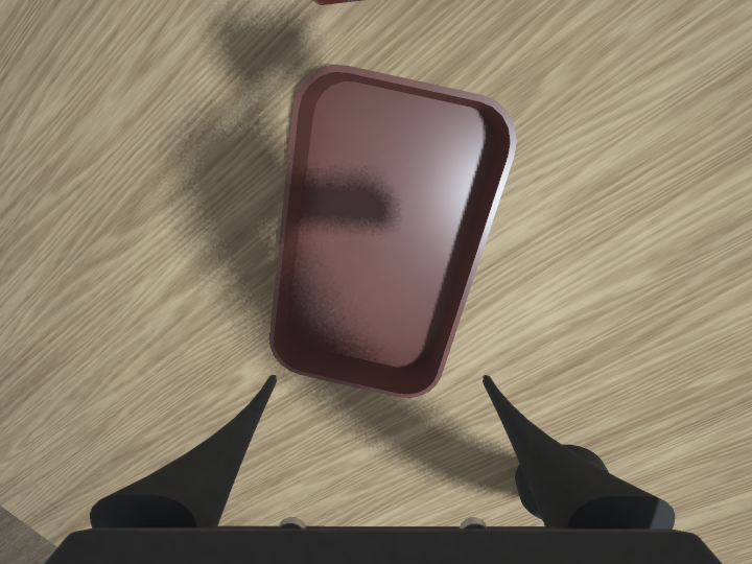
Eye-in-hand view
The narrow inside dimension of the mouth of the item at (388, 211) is 5.4 inches.
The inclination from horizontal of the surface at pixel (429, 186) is 0°.
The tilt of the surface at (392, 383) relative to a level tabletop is 90°.
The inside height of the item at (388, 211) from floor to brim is 1.5 inches.
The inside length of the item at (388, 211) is 8.9 inches.
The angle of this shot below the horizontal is 68°.
